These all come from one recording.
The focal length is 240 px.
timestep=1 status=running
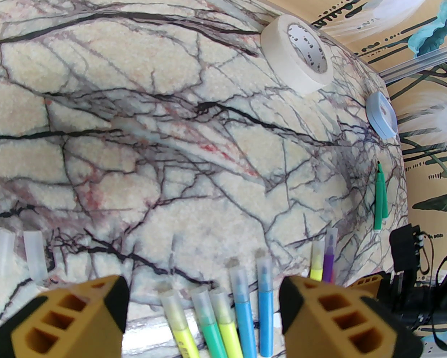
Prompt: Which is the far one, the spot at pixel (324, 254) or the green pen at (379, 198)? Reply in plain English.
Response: The green pen at (379, 198) is more distant.

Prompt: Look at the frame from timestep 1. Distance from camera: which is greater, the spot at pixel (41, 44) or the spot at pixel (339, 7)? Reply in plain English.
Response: The spot at pixel (339, 7) lies farther out.

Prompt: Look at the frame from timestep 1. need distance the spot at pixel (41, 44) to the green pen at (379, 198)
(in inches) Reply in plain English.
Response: About 21.6 inches apart.

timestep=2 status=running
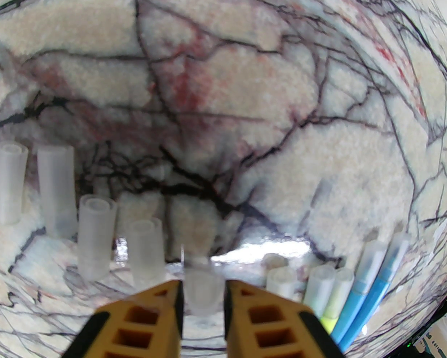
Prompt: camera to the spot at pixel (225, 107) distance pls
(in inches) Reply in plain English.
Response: Estimated at 3.4 inches.

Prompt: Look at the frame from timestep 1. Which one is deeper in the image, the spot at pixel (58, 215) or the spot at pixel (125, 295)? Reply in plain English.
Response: the spot at pixel (58, 215)

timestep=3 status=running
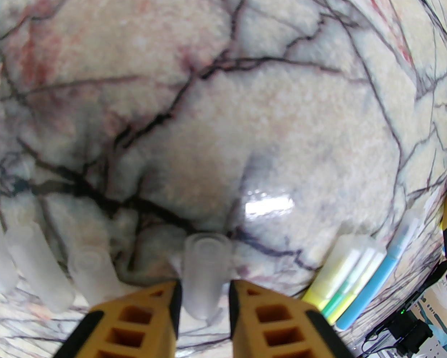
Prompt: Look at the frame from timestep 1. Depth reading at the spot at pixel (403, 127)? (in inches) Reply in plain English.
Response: Roughly 23.3 inches.

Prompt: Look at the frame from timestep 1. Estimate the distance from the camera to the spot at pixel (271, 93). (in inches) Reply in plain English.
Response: Roughly 10.5 inches.

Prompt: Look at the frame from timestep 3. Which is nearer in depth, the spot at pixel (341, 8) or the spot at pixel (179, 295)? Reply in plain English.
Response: The spot at pixel (341, 8) is closer.

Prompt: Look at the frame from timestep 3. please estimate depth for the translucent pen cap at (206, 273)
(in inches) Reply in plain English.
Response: The depth is 3.1 inches.

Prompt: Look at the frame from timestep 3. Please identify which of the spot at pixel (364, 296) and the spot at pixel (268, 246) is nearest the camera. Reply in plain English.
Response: The spot at pixel (268, 246) is the nearer one.

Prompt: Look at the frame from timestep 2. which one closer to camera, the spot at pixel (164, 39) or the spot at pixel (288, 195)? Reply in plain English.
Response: Should be the spot at pixel (164, 39).

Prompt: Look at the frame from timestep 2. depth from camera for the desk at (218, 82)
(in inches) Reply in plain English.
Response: 3.3 inches from the camera.

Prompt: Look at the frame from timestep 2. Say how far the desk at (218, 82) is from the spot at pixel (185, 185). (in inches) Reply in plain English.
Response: approx 1.6 inches

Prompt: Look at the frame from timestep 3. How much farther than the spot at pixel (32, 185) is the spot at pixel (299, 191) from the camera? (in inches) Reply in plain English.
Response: Something like 1.2 inches.

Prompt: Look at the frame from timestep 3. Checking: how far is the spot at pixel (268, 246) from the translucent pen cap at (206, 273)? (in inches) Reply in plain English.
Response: Approximately 1.1 inches.

